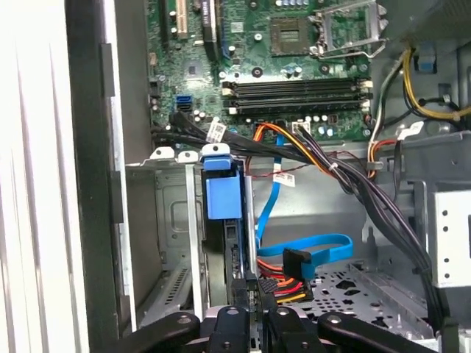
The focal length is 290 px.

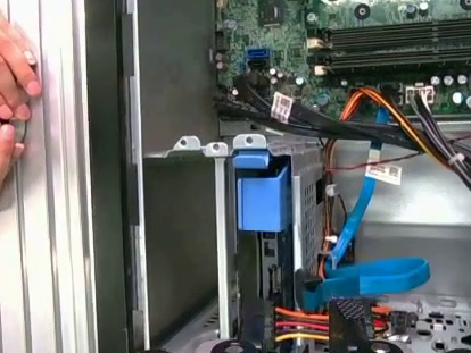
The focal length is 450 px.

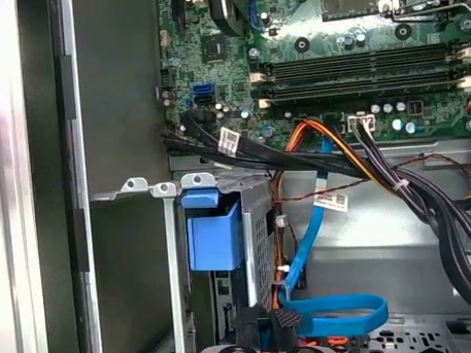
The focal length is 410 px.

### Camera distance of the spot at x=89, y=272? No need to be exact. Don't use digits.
Twenty-one centimetres

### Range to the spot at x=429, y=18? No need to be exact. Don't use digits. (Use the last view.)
Thirty centimetres

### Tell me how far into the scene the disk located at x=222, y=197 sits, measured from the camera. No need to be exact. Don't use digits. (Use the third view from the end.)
Nineteen centimetres

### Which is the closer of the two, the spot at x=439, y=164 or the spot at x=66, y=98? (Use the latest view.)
The spot at x=66, y=98

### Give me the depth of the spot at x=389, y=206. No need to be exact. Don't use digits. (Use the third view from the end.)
Twenty-four centimetres

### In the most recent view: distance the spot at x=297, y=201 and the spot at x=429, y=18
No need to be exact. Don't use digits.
Seventeen centimetres

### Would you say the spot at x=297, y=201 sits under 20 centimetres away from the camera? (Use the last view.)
No

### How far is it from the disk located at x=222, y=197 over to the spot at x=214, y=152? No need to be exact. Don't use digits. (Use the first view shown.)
Three centimetres

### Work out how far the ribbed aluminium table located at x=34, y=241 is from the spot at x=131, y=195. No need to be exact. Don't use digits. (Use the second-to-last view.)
Thirty centimetres

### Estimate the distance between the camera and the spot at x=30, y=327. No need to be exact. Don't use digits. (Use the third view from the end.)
Thirty-five centimetres

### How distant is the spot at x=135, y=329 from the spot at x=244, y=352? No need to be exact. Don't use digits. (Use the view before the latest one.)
Fifteen centimetres

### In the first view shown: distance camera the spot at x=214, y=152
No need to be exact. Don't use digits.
Eighteen centimetres

